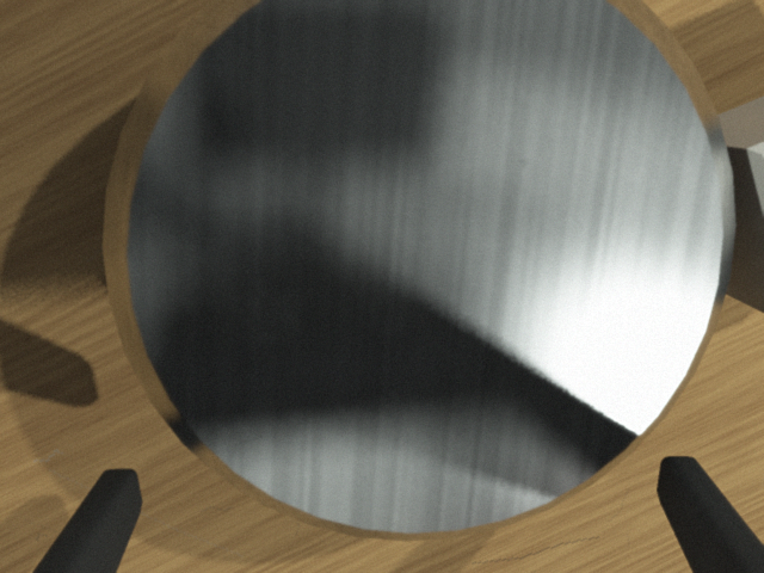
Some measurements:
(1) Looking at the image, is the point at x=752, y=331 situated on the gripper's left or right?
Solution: It's right for the point at x=752, y=331.
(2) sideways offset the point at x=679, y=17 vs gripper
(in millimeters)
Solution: About 47 millimeters to the right.
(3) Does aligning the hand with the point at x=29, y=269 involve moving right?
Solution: Nope.
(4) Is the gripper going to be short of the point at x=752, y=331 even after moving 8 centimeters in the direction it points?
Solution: Nope.
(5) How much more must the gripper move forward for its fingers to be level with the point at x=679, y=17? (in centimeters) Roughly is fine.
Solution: About 4 centimeters.
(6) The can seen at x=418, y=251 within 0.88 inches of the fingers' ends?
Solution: Nope.
